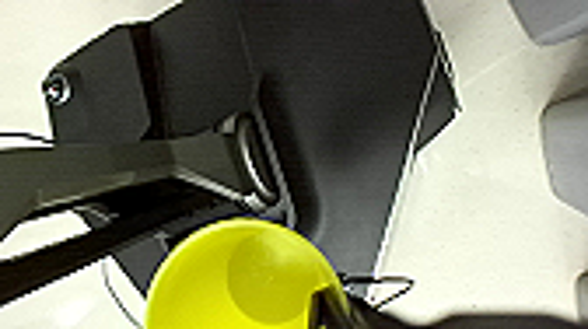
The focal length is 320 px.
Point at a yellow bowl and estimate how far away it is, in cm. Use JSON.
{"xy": [243, 274], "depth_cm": 18.3}
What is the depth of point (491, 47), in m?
0.617
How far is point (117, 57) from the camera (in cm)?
53.9
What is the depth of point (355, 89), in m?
0.403
